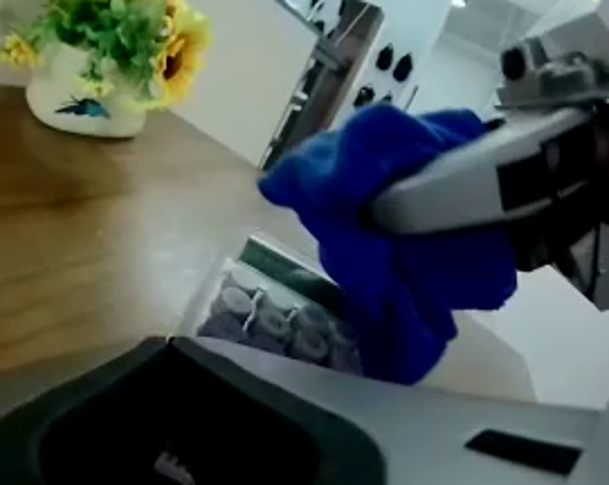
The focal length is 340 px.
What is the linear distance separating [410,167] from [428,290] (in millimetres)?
57

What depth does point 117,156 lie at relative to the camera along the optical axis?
26.6 cm

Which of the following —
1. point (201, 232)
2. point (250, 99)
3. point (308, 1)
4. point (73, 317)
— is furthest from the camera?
point (308, 1)

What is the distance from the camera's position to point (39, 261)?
0.137 metres

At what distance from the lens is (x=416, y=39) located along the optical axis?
9.419ft

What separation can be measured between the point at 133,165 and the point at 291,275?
181 mm

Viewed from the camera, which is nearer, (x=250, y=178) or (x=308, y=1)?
(x=250, y=178)

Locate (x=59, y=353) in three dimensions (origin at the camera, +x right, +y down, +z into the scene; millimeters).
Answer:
(-95, 52, 114)

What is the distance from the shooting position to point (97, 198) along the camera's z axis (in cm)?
20.4

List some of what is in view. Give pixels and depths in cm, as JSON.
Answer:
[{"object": "cloth", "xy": [403, 245], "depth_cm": 16.4}, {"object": "calculator", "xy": [275, 319], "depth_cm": 16.7}]

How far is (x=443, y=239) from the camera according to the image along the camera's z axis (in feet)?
0.531

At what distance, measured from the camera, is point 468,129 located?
18.1 centimetres

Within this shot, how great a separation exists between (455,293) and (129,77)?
0.820 ft

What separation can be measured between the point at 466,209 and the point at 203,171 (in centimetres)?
26.5

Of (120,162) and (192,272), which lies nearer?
(192,272)

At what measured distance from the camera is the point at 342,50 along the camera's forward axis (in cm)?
138.7

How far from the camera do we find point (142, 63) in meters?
0.209

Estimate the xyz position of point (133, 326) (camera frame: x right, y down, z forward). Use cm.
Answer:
(-7.9, 4.4, 15.1)
